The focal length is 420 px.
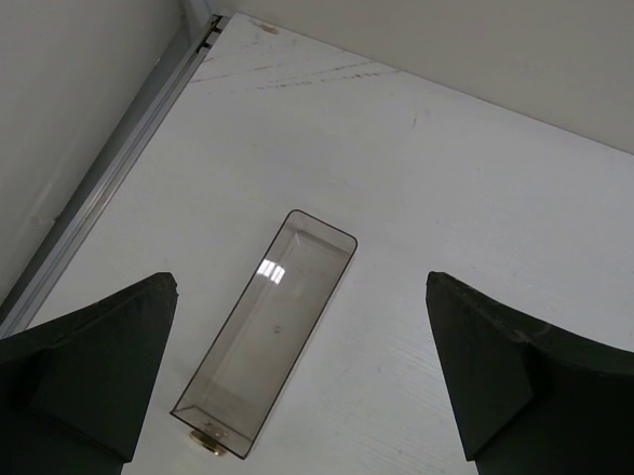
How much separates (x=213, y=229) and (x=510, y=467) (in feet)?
1.444

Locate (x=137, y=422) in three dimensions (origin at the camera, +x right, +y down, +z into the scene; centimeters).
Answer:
(-5.2, 5.3, 12.0)

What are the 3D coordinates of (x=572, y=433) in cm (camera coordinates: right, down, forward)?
(4.0, 3.1, 6.6)

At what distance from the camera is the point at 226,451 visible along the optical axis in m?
0.421

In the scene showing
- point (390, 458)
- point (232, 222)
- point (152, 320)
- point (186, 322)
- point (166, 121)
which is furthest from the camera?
point (166, 121)

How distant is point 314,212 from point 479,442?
402 mm

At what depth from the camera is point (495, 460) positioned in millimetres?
95

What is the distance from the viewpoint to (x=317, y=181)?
50.8 centimetres

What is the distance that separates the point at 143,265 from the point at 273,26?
1.203 ft

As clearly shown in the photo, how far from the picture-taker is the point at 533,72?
460 millimetres

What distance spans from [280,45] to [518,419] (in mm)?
578

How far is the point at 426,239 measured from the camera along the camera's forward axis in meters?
0.481

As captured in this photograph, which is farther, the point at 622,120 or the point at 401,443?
the point at 622,120

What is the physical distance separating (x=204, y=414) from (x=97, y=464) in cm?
36.3

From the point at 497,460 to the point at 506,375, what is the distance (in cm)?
2.1

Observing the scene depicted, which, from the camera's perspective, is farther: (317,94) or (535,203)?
(317,94)

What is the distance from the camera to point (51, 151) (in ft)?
1.693

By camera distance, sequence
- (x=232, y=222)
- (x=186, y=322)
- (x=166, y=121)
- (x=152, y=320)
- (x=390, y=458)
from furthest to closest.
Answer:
(x=166, y=121) > (x=232, y=222) > (x=186, y=322) > (x=390, y=458) > (x=152, y=320)

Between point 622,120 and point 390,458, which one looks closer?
point 390,458

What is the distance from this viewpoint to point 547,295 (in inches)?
18.01

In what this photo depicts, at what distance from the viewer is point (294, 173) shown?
0.512 meters

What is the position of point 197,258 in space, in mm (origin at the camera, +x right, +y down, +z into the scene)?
(-138, 24, 484)

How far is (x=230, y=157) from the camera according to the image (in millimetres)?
522
